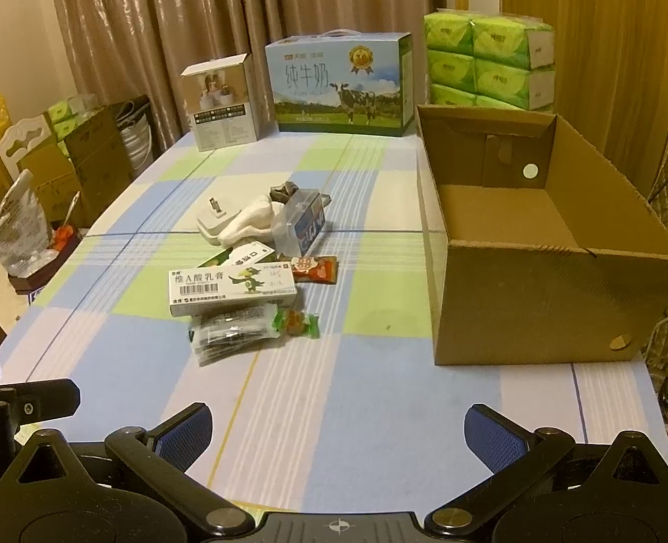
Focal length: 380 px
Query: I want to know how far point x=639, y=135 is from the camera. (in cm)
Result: It's 70 cm away.
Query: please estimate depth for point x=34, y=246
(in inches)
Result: 40 in from the camera.
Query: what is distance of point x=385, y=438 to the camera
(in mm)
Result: Its depth is about 275 mm.
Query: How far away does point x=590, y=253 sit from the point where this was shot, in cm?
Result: 22 cm from the camera.
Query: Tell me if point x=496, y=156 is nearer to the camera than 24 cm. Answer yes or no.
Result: No
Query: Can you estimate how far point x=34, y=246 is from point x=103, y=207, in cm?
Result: Just about 32 cm.
